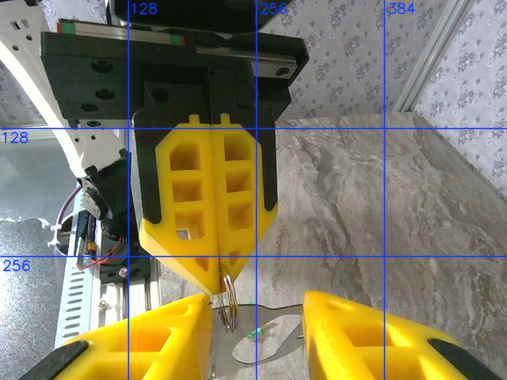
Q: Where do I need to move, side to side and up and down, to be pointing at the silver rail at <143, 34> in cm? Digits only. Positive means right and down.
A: -4.0, -7.5
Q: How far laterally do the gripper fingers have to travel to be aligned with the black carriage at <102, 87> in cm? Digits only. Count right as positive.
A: -5.5
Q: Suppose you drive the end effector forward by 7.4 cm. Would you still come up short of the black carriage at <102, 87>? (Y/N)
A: N
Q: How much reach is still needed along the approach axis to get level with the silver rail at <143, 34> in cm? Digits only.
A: 5.0
